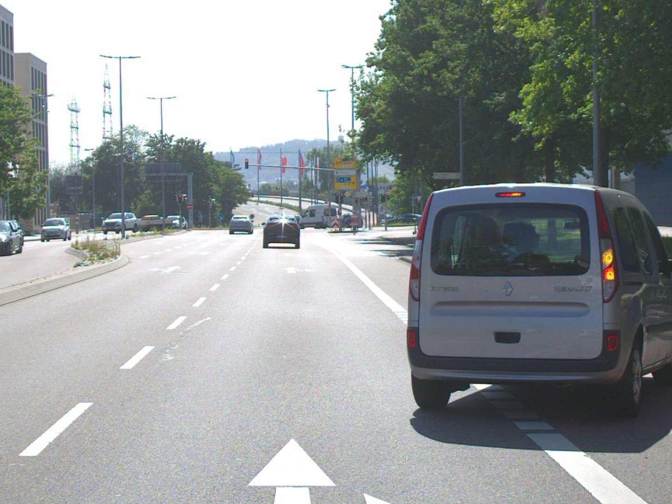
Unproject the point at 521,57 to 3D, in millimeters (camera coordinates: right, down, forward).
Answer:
(6235, -6519, 54090)

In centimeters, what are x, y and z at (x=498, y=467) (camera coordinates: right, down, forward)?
(99, 131, 985)

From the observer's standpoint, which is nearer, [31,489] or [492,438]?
[31,489]

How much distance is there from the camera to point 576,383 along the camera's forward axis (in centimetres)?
1165

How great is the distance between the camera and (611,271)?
11.7m

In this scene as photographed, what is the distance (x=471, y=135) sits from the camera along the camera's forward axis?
6947 cm

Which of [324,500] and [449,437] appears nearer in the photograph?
[324,500]

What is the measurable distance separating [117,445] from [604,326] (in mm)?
3643

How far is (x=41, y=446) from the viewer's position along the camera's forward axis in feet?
34.5

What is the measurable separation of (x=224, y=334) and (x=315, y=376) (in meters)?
5.57

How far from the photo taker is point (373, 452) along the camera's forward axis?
10.4m

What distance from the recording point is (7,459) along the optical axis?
999cm

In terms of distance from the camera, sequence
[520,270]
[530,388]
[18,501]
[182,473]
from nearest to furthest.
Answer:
[18,501] → [182,473] → [520,270] → [530,388]

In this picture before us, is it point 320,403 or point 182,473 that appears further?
point 320,403

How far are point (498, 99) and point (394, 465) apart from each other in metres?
54.3

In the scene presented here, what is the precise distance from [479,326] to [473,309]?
15 cm

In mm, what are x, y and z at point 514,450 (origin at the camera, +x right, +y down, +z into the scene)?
(1194, 1322, 10752)

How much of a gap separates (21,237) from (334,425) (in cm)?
5498

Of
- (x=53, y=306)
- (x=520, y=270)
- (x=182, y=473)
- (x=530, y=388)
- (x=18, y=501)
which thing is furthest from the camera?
(x=53, y=306)

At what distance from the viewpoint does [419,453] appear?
34.3ft

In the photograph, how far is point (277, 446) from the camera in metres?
10.9

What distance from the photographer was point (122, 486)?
898cm

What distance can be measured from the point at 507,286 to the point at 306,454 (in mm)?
2343
